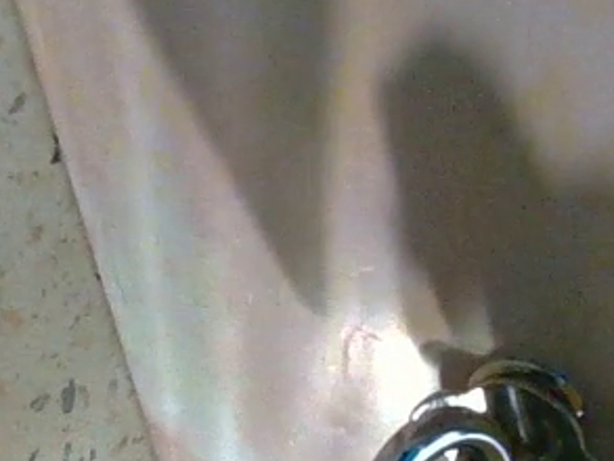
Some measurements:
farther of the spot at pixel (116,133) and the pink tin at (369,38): The spot at pixel (116,133)
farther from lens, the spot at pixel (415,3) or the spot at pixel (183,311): The spot at pixel (183,311)
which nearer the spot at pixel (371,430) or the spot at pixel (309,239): The spot at pixel (309,239)
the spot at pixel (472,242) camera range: 8 centimetres
